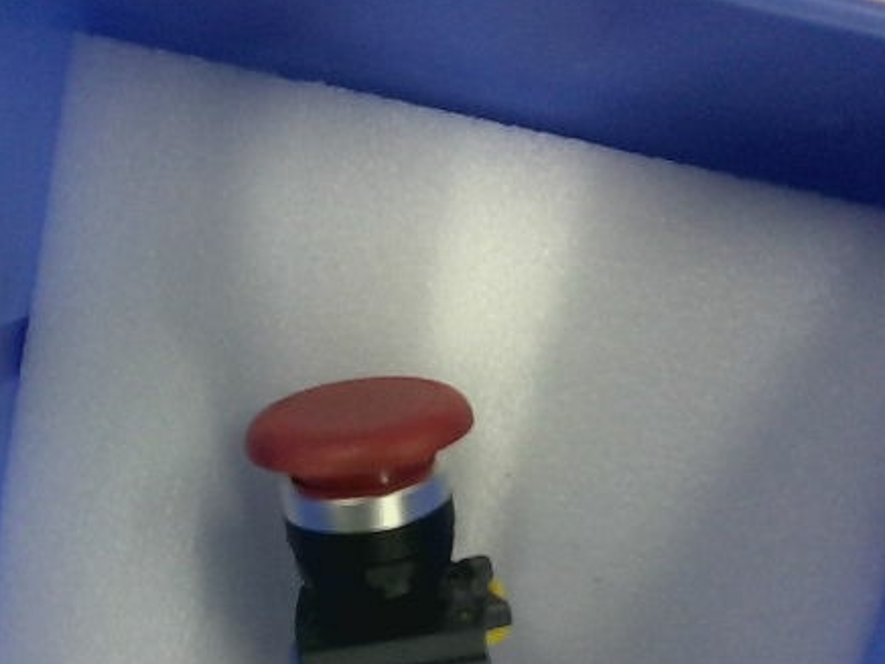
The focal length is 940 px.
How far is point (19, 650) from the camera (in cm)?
18.9
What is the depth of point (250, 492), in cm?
18.5
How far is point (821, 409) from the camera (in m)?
0.182
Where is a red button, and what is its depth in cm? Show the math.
Location: (360, 435)
Edge pixels: (246, 446), (470, 430)
Span in the image = √((470 - 246)² + (446 - 430)²) = 225 px
Physical span ≈ 4.0 cm
Depth = focal length × physical span / span in the image = 940 × 4.0 / 225 = 16.7 cm
